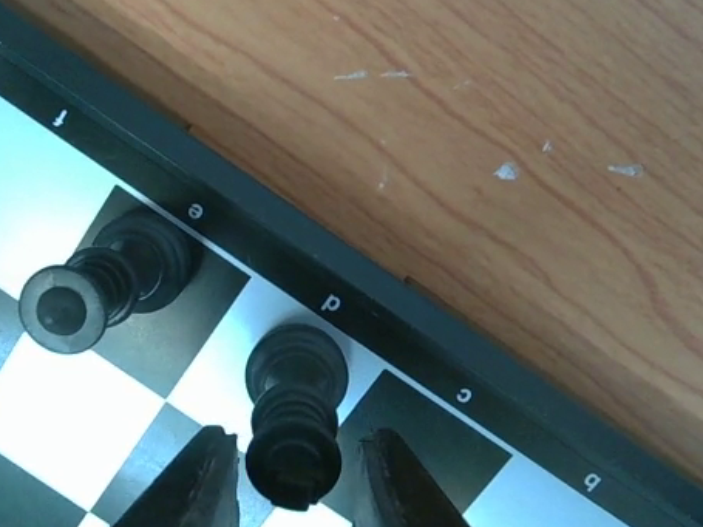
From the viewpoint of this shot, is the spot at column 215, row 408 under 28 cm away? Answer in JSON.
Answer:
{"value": true}
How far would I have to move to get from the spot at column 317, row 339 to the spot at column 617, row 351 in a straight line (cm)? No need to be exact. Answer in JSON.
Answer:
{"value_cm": 7}
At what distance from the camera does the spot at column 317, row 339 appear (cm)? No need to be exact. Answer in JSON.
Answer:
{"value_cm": 11}
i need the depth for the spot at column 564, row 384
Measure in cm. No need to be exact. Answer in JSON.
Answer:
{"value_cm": 14}
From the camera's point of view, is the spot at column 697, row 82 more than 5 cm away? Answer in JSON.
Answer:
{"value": true}
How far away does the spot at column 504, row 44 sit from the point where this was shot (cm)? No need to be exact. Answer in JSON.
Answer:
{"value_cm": 12}
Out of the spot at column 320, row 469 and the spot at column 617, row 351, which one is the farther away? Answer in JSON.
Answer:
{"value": "spot at column 617, row 351"}
